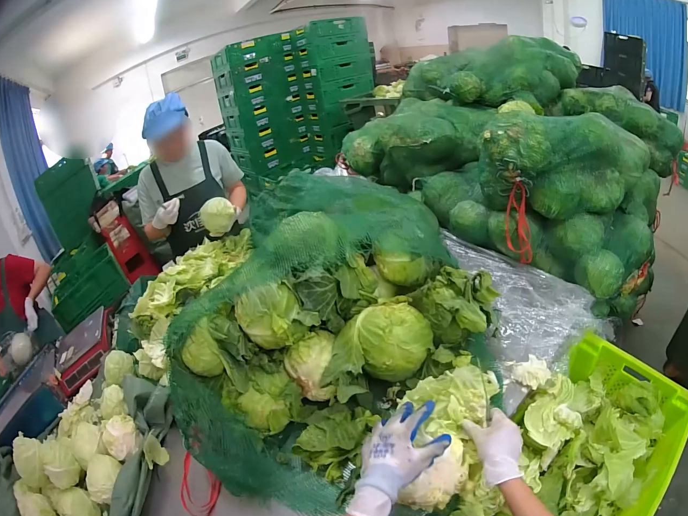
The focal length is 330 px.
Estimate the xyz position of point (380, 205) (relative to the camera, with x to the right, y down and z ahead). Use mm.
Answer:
(114, -168, 1051)

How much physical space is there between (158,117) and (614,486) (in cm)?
180.7

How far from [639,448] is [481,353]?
1.489ft

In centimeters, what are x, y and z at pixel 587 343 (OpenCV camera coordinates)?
(63.3, 22.1, 67.6)

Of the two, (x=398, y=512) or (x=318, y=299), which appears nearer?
(x=398, y=512)

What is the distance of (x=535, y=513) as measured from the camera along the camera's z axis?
10.91 inches

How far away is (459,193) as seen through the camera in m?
0.98

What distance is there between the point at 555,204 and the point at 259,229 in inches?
38.50

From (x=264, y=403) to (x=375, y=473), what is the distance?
0.30m

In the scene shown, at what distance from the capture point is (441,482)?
14.93 inches

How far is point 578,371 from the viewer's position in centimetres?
70.8

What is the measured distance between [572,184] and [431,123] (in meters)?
0.52

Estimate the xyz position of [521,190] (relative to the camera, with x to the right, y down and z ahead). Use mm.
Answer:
(446, -184, 752)

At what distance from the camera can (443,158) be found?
1.08m

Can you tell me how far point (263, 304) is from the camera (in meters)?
0.57

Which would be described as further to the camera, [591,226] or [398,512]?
[591,226]

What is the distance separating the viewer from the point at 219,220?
1.13 m

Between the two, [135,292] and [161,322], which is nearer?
[161,322]

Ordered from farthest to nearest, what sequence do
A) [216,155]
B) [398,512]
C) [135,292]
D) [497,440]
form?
1. [216,155]
2. [135,292]
3. [398,512]
4. [497,440]

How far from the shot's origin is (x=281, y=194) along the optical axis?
1417mm

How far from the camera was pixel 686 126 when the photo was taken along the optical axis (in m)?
2.97

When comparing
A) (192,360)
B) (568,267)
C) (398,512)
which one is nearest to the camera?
(398,512)

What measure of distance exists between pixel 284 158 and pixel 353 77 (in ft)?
3.29
